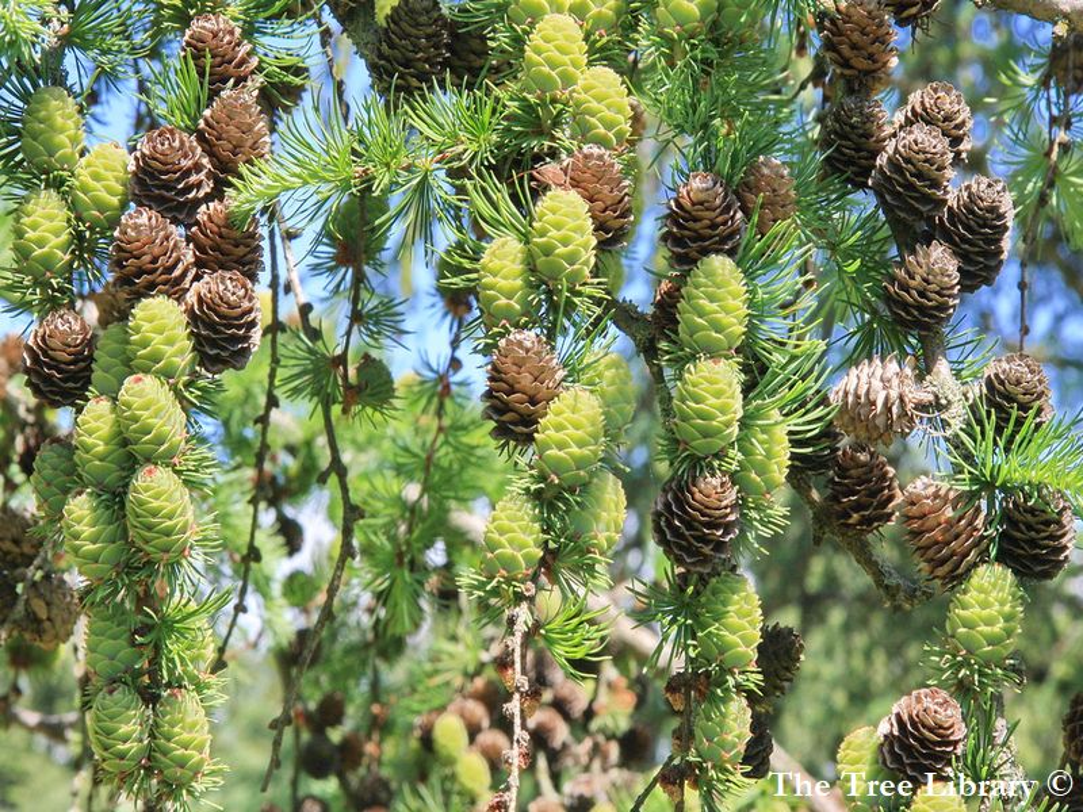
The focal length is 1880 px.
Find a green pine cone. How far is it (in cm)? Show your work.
Pixel: (987, 613)
Opposite edges: (980, 659), (994, 565)
Size in pixels = √((994 - 980)² + (659 - 565)²) = 95 px
Physical size ≈ 3.0 cm
Depth = focal length · physical size / size in pixels = 1880 · 3.0 / 95 = 59.4 cm
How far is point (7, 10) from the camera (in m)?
0.619
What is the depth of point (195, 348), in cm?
60.1
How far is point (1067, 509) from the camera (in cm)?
59.6
